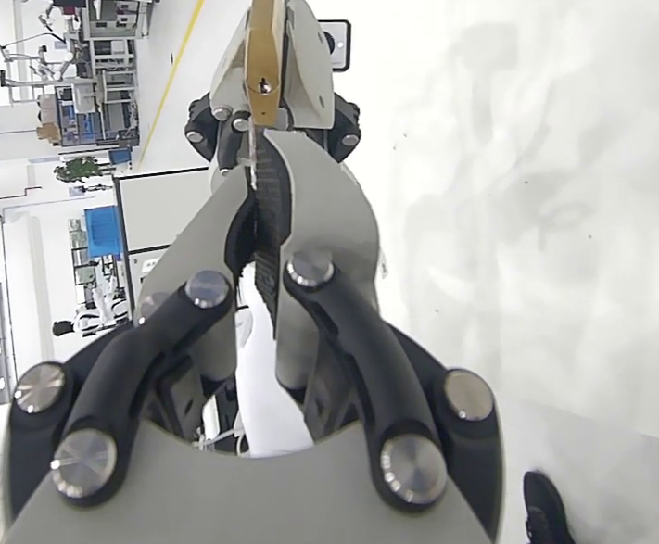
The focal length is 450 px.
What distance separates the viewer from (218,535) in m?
0.061

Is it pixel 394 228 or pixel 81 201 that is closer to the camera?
pixel 394 228

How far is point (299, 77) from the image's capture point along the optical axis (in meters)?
0.165

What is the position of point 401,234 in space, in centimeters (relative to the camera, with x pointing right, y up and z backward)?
(8.4, 4.4, -52.6)

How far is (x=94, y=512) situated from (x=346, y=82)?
54.0 cm

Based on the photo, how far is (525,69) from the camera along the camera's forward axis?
13.20 inches

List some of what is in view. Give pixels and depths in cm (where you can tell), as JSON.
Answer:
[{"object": "thin silver key", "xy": [251, 148]}, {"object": "keyhole", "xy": [266, 86], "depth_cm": 15.1}]

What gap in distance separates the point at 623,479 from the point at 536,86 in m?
1.149

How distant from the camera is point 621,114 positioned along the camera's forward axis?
294mm

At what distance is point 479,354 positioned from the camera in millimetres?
477

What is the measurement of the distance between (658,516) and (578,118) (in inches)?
44.76

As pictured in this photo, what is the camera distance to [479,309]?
1.499 ft

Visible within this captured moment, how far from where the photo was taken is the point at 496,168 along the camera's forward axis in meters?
0.388

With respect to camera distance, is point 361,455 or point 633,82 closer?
point 361,455

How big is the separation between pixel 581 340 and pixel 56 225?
6.575m

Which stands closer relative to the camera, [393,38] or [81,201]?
[393,38]

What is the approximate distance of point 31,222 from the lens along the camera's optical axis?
549.3 cm

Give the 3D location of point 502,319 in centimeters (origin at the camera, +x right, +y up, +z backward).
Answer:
(15.0, -3.6, -43.8)
